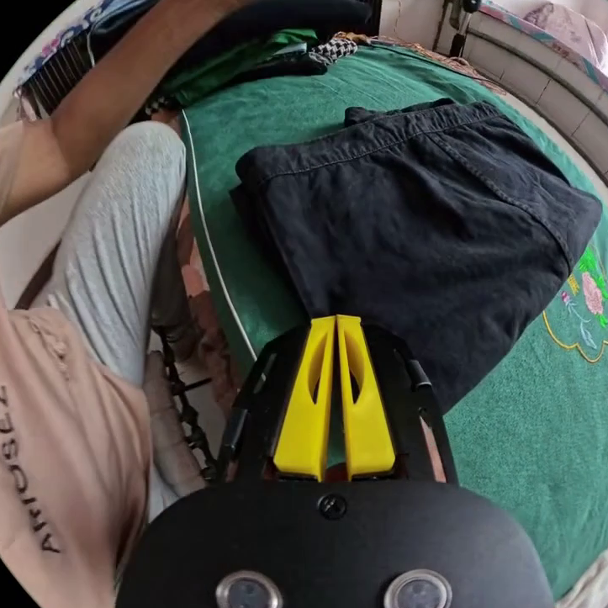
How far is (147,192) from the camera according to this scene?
9.93 inches

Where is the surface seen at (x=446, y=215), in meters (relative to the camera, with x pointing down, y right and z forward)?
(-0.095, 0.142, 0.208)

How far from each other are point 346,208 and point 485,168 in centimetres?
20.8

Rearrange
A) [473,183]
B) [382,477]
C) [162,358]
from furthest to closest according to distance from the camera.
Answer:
[162,358] > [473,183] > [382,477]

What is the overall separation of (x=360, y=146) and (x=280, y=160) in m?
0.10

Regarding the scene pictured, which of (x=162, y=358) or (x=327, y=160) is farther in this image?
(x=162, y=358)

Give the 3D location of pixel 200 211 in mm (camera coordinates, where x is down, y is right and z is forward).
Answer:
(-108, -123, 258)

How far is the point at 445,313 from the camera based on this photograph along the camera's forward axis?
172mm

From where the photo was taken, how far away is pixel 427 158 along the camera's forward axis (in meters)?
0.24

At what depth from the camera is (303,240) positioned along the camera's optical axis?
19.8 cm

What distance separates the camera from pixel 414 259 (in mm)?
192

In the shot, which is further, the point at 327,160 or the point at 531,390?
the point at 327,160

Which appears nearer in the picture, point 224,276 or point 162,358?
point 224,276

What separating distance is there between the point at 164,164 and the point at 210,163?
6.4 cm

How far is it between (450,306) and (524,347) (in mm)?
105

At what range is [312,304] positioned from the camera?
7.18 inches

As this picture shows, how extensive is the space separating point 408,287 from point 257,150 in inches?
7.63

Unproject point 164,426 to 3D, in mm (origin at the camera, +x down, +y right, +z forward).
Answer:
(187, -232, 316)

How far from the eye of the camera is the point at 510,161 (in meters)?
0.23

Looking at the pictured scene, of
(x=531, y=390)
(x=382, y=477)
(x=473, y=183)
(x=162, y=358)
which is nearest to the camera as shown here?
(x=382, y=477)

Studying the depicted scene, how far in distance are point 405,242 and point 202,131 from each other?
391mm

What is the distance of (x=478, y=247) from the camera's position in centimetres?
19.4

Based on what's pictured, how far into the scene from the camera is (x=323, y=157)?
9.13 inches
